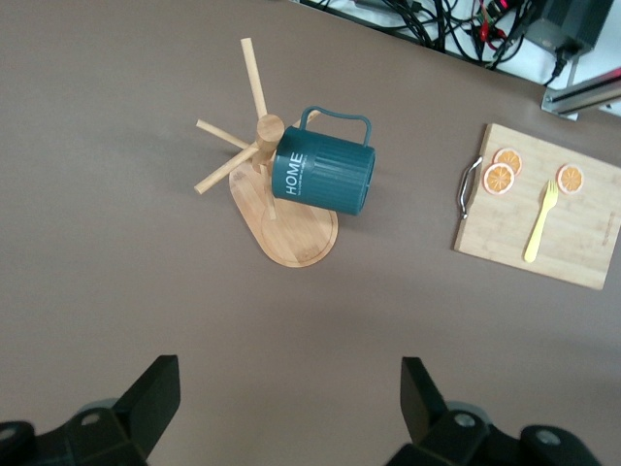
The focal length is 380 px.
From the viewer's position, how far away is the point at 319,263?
64.7 centimetres

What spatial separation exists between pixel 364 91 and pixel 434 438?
2.044 feet

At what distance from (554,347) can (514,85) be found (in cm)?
51.4

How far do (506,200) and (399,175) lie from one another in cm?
20.9

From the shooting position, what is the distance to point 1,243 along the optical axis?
0.558 m

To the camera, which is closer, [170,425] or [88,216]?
[88,216]

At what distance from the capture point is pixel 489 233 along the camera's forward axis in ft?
2.241

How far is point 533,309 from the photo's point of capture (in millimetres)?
731

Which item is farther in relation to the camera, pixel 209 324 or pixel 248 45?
pixel 209 324

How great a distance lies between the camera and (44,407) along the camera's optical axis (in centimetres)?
58.5

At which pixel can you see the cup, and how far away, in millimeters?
(325, 175), 385 millimeters

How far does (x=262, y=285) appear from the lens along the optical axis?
63.2 centimetres

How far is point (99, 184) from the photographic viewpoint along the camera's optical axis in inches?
22.68

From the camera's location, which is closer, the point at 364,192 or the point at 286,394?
the point at 364,192

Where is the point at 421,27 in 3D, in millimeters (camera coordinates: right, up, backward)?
(182, 353, -630)

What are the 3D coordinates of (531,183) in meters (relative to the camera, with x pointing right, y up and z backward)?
(0.403, 0.098, -0.691)

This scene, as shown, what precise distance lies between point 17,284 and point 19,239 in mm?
70

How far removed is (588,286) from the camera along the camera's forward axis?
2.406 ft
